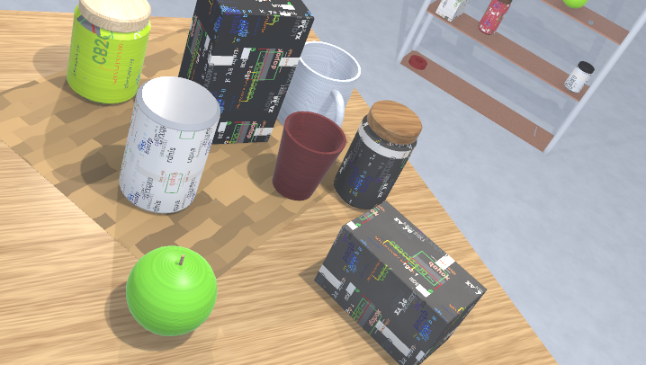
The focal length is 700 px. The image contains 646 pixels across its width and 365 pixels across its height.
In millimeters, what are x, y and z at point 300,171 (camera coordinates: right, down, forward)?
(-22, -11, 699)

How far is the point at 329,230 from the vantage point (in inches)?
28.27

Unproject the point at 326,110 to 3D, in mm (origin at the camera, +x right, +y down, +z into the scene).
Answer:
(3, -82, 794)

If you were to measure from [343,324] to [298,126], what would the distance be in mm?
213

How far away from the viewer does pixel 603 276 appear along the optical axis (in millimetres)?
2177

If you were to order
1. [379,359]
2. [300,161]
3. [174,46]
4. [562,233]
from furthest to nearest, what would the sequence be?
[562,233], [174,46], [300,161], [379,359]

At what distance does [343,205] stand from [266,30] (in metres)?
0.20

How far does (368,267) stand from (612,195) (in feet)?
7.15

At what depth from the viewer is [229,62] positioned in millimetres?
681

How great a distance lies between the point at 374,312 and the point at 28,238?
30.4cm

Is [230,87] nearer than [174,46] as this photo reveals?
Yes

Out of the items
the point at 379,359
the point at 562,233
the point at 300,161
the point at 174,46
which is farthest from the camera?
the point at 562,233

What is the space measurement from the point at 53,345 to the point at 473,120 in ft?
7.36

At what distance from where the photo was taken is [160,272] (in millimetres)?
526

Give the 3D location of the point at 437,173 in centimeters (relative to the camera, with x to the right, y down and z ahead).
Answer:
(36.9, -2.7, 227.5)

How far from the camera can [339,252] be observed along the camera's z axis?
625 mm

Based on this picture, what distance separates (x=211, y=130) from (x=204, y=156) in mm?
32

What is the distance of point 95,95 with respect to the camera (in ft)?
2.38

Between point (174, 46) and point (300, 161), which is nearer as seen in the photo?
point (300, 161)

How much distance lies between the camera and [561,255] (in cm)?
218.2

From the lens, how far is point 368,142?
0.70 metres

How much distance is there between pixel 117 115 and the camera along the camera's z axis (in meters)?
0.73

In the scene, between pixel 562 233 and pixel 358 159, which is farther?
pixel 562 233
